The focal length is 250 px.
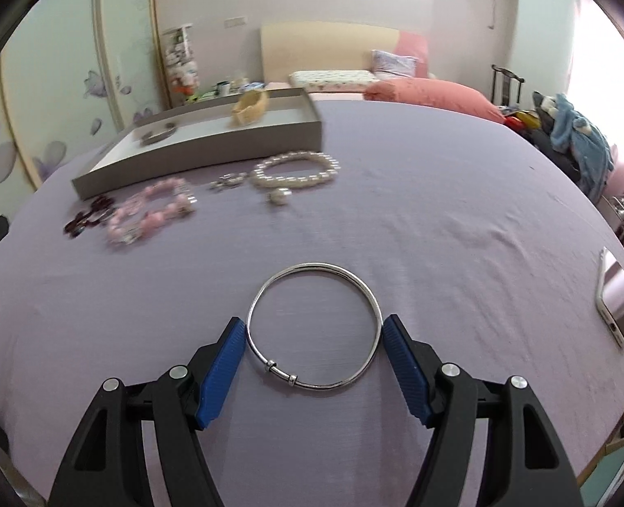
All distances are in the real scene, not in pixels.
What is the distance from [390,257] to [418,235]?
0.033 meters

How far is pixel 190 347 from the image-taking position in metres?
0.115

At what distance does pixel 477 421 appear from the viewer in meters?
0.083

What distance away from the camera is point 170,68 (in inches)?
53.60

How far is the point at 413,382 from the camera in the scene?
74 mm

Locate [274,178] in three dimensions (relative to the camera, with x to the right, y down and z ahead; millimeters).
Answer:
(-32, -62, 204)

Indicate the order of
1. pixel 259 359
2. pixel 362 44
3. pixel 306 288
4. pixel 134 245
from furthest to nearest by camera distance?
pixel 362 44, pixel 134 245, pixel 306 288, pixel 259 359

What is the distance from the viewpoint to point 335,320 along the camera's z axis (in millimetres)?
126

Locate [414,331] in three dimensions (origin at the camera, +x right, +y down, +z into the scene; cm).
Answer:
(5.3, 4.0, 12.0)

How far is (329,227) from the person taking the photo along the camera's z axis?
0.172m

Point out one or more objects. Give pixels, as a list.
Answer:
- thin silver bangle (313,325)
- phone (614,296)

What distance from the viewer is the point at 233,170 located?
22.9 centimetres

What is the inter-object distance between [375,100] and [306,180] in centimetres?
138.4

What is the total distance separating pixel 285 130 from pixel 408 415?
239mm

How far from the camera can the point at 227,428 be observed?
0.291ft

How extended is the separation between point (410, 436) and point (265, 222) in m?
0.159

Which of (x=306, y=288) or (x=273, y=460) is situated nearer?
(x=273, y=460)

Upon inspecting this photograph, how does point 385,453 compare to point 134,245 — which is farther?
point 134,245
